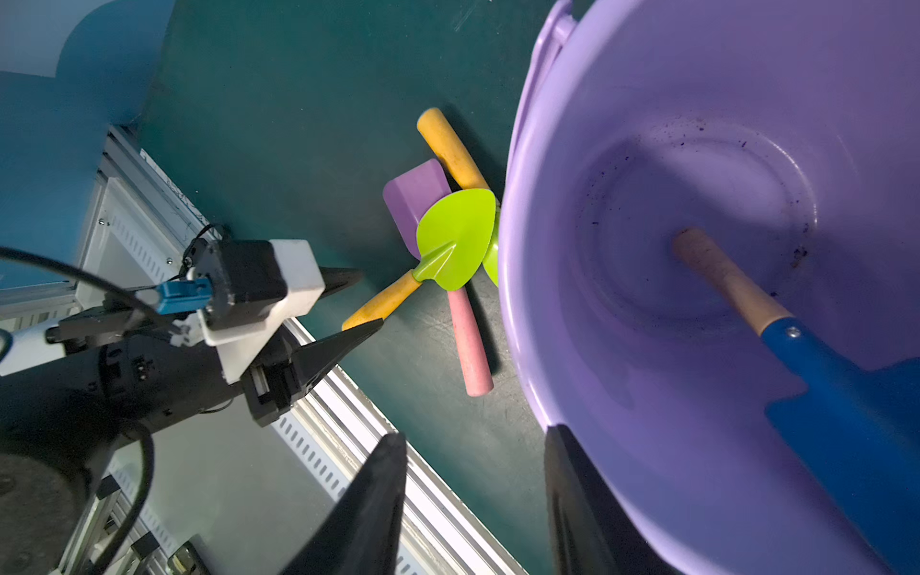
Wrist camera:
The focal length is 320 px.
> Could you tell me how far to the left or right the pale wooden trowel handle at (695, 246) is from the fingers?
Something like 15.6 centimetres right.
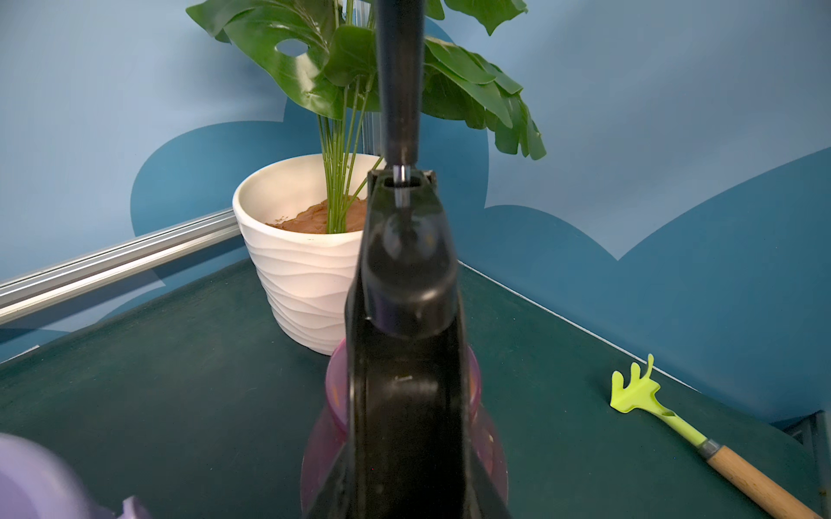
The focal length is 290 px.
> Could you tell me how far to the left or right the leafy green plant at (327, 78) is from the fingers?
Something like 6.4 centimetres left.
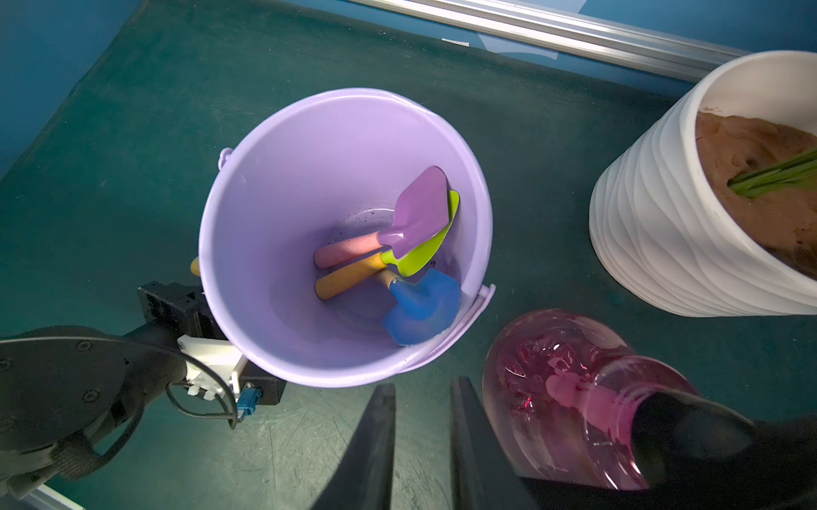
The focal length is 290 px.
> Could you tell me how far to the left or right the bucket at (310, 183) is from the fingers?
Something like 10.3 centimetres left.
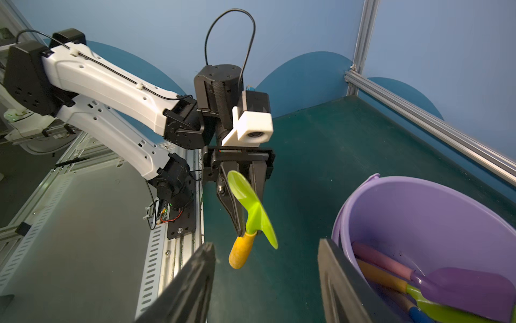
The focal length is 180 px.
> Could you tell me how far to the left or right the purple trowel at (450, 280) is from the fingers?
Something like 28.1 centimetres right.
